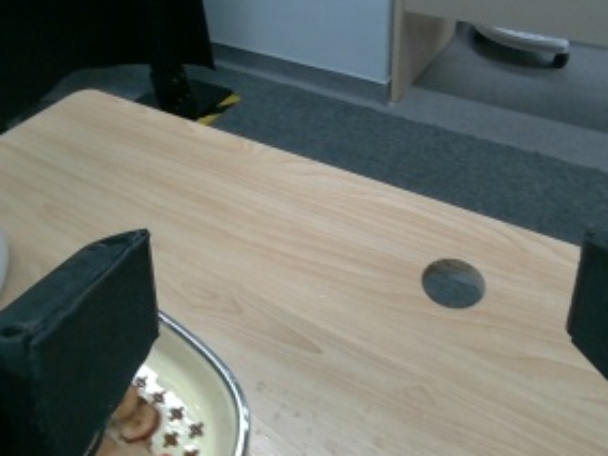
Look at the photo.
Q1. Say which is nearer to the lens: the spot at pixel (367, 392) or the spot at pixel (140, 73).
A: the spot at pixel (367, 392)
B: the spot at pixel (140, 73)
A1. A

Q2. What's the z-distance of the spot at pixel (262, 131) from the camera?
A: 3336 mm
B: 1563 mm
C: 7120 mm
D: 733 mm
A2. B

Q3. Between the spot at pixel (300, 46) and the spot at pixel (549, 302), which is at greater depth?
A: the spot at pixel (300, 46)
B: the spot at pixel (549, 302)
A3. A

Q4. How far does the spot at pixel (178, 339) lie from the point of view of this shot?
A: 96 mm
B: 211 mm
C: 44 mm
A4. B

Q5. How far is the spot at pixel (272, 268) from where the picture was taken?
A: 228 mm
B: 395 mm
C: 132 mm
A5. B

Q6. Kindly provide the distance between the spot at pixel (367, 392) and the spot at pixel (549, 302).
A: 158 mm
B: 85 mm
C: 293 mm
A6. A

